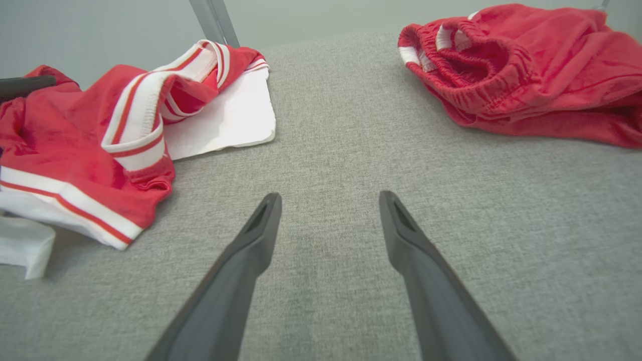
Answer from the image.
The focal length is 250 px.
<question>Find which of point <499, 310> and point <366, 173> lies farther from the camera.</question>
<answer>Point <366, 173></answer>
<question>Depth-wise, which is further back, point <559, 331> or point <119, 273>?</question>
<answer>Point <119, 273></answer>
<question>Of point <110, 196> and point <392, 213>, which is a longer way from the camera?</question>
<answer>Point <110, 196></answer>
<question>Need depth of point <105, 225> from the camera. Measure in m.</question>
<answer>About 0.139 meters</answer>
